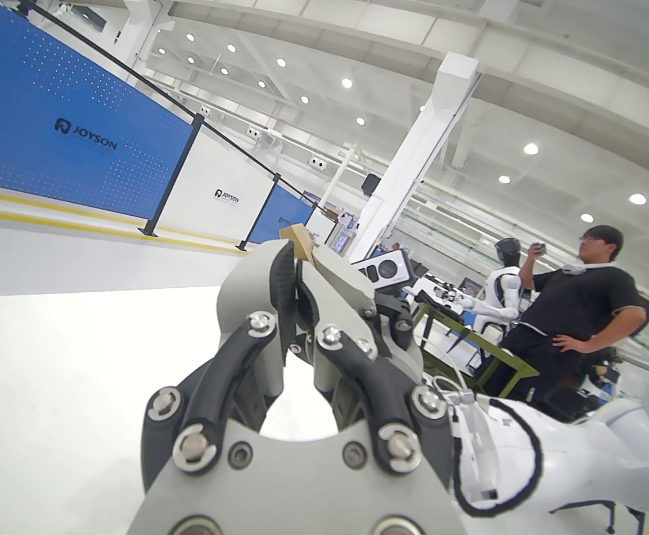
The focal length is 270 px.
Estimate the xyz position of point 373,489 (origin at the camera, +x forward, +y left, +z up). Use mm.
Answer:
(59, -11, -50)

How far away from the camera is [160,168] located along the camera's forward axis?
7.085ft

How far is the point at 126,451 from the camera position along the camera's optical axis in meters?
0.246

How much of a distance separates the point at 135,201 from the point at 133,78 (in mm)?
938

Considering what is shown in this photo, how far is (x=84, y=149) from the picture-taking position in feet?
5.294

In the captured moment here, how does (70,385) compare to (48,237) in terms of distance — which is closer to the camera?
(70,385)

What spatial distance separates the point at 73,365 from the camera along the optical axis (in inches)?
11.23

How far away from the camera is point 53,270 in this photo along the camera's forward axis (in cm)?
123.6

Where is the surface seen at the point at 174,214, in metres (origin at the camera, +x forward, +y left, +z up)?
(2.569, 1.494, 0.531)

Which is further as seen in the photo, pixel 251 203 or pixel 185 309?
pixel 251 203

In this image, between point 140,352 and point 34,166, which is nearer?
point 140,352

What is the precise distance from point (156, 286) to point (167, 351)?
1565 millimetres

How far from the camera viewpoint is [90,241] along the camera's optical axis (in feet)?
5.453

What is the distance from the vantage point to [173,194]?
2.431 meters

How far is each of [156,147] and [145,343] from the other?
2.248 m

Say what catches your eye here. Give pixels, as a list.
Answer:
- padlock (298, 238)

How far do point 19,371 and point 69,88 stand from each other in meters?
2.014

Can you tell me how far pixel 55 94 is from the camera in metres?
1.329
